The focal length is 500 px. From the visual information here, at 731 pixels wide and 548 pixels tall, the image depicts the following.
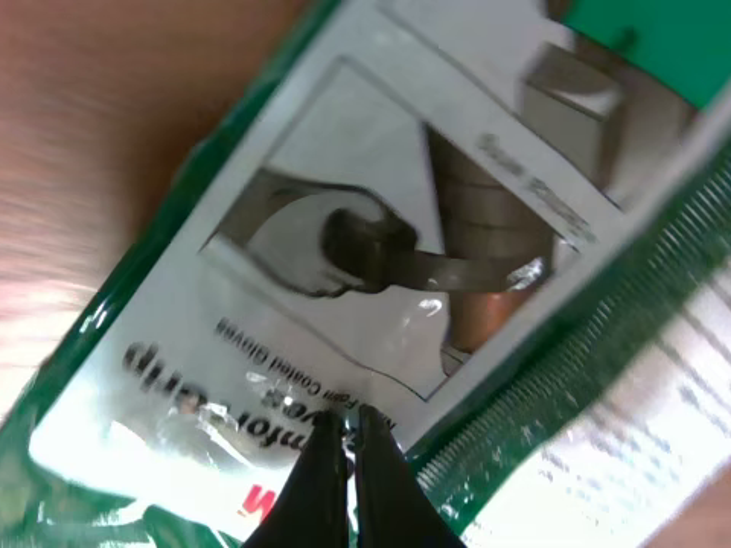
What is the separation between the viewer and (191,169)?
0.274 feet

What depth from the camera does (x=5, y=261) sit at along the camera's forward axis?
80 mm

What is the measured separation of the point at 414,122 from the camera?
8.8 cm

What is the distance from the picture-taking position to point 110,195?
0.08 metres

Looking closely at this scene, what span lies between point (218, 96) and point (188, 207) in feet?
0.06

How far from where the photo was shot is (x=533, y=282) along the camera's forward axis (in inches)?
3.92

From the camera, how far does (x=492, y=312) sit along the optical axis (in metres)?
0.10

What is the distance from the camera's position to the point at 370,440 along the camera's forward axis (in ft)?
0.26

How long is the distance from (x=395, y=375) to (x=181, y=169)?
5.7 centimetres

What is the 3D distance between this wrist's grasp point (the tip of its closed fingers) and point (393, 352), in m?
0.02

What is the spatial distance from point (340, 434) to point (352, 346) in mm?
17

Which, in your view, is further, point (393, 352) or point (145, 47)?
point (393, 352)

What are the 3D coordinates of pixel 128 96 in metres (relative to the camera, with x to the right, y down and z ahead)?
(-0.039, -0.029, 0.078)

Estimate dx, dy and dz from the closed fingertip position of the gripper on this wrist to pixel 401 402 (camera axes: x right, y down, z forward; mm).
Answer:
(13, -8, 8)

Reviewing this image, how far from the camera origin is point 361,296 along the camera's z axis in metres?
0.10

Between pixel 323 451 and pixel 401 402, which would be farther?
pixel 401 402

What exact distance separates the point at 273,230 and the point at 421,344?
3.7 centimetres

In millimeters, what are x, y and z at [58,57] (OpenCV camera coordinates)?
(-49, -34, 75)

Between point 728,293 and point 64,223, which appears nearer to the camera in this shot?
point 64,223

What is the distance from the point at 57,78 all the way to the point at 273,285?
0.05 m

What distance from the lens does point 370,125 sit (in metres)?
0.09

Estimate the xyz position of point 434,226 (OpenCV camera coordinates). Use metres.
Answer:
(0.013, -0.009, 0.093)

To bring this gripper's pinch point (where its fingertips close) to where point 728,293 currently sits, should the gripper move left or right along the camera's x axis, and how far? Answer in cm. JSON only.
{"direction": "right", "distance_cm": 8.3}

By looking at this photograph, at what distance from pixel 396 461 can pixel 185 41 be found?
0.242 feet
